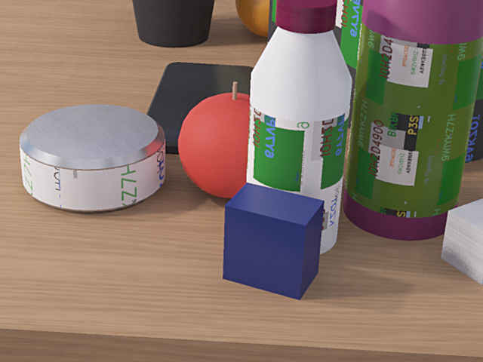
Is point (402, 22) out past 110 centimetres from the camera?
no
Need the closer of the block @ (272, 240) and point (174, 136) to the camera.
the block @ (272, 240)
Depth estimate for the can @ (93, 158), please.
around 50.9 centimetres
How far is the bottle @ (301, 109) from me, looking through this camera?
around 45.0 centimetres
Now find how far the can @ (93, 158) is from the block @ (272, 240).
around 12.2 centimetres
